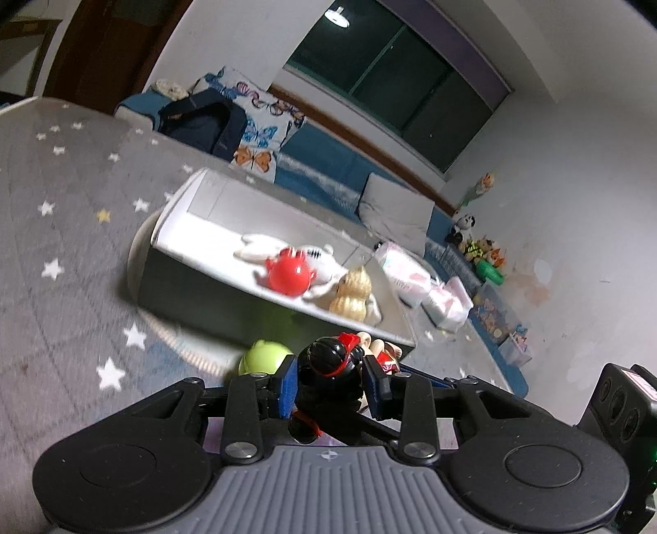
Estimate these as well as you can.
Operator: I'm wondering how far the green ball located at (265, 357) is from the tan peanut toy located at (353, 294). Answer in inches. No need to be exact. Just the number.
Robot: 7
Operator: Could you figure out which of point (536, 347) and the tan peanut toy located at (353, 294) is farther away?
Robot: point (536, 347)
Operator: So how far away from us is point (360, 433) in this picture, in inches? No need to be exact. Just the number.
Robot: 6
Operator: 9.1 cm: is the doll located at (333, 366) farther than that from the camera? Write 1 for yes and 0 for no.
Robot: 1
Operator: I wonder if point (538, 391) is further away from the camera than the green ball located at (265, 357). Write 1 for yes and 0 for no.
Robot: 1
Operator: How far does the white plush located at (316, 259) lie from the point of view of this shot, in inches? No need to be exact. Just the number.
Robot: 15
